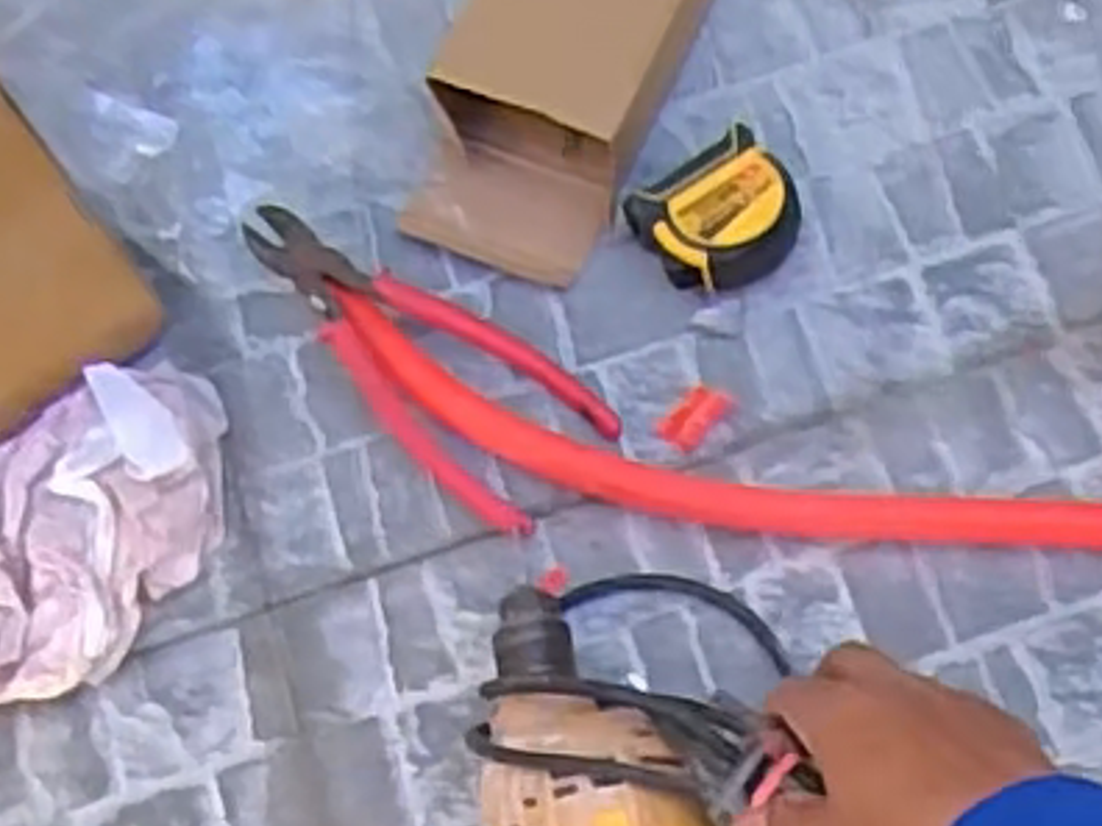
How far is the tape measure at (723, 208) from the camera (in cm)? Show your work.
Endpoints: (659, 261), (790, 173)
True size ≈ 7.2 cm
Apparent size = √((790 − 659)² + (261 − 173)²) = 158 px
Focal length ≈ 1560 px
Depth = focal length × true size ÷ apparent size = 1560 × 7.2 ÷ 158 = 71.1 cm
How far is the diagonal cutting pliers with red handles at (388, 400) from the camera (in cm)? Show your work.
Endpoints: (245, 243), (530, 521)
True size ≈ 17.5 cm
Apparent size = √((530 − 245)² + (521 − 243)²) = 398 px
Depth = focal length × true size ÷ apparent size = 1560 × 17.5 ÷ 398 = 68.6 cm
